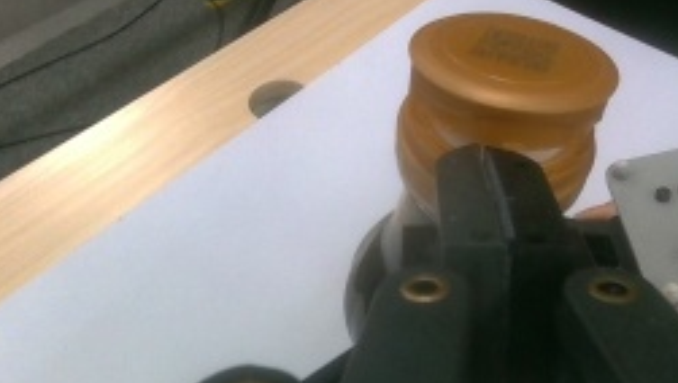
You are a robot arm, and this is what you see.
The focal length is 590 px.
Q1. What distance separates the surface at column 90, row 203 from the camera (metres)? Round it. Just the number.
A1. 0.42

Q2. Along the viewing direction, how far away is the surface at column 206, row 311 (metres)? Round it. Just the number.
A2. 0.35

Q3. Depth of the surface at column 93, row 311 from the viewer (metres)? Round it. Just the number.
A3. 0.35

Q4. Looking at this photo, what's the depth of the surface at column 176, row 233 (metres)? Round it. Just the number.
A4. 0.38

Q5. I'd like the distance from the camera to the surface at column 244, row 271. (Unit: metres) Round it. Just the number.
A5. 0.36

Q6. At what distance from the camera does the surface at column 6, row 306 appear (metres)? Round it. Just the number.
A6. 0.35

